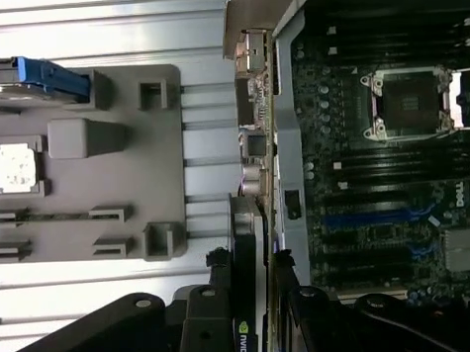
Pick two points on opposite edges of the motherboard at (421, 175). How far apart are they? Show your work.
Actual size: about 30.5 cm
Opposite edges: (418, 15), (425, 302)
Apparent size = sqrt((425 - 418)^2 + (302 - 15)^2) = 287 px
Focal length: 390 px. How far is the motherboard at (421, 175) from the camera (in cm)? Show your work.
Distance from the camera = focal length * actual size / apparent size = 390 * 30.5 / 287 = 41.4 cm
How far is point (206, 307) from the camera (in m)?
0.10
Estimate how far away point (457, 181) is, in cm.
41.2
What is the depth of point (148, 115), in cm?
41.5
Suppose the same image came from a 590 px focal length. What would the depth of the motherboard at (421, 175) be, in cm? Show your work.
Distance from the camera = focal length * actual size / apparent size = 590 * 30.5 / 287 = 62.7 cm
